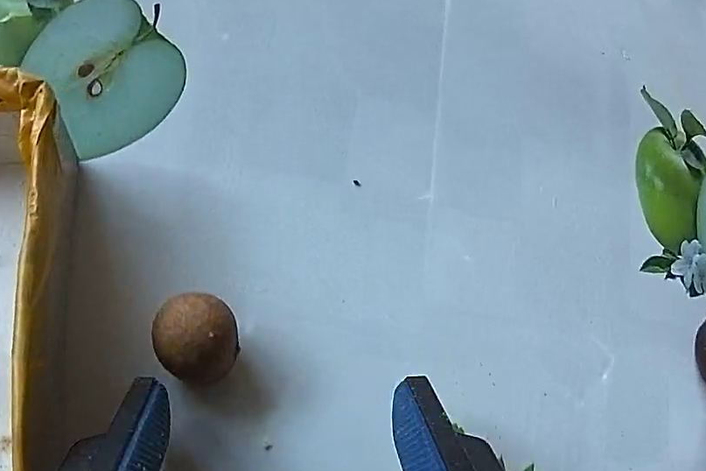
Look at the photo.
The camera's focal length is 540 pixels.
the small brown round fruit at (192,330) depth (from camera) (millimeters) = 117
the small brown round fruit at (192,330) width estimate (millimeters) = 20
